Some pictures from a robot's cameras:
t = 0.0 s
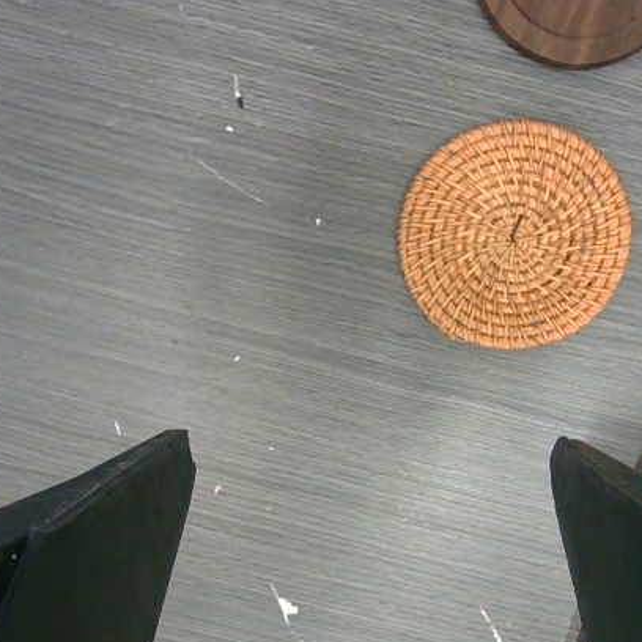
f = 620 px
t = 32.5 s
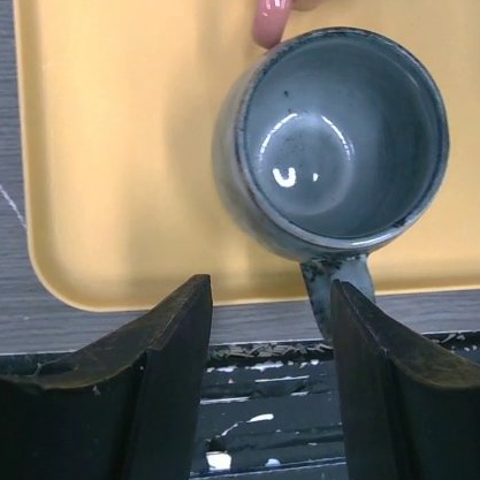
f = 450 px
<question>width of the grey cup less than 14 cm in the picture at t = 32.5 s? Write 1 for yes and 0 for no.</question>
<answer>1</answer>
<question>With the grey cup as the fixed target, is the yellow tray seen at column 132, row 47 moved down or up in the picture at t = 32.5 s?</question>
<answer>Down</answer>
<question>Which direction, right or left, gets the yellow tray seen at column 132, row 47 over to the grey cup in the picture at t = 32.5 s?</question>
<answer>Right</answer>
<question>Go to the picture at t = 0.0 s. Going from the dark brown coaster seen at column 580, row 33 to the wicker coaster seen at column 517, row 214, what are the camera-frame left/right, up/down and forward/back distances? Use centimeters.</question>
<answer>Left 2.3 cm / down 7.0 cm / forward 1.5 cm</answer>
